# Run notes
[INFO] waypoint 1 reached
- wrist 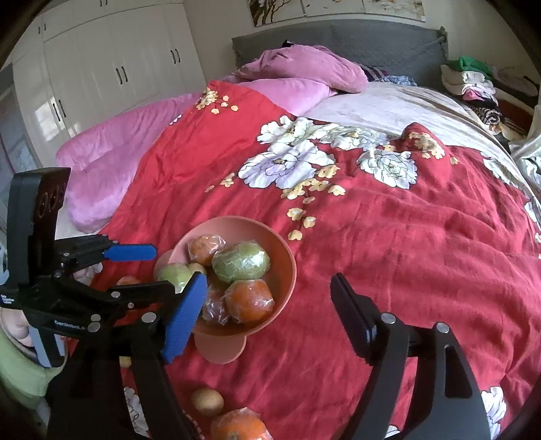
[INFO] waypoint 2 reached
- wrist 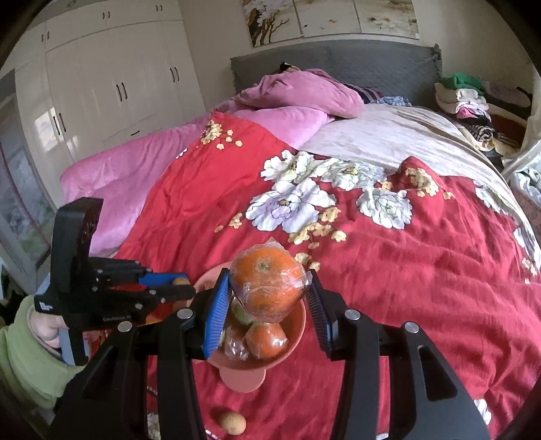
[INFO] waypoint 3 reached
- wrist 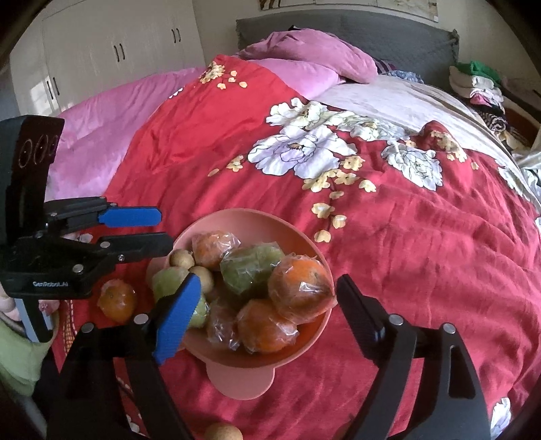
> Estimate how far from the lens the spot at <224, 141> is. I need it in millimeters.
354 millimetres
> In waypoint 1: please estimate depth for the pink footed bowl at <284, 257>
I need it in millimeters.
193 millimetres
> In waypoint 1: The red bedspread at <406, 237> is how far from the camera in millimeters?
185 millimetres
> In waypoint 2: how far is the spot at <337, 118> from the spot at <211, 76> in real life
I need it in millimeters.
2092 millimetres
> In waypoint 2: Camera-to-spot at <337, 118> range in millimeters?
913 millimetres
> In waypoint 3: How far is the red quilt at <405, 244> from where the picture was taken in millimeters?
160 millimetres
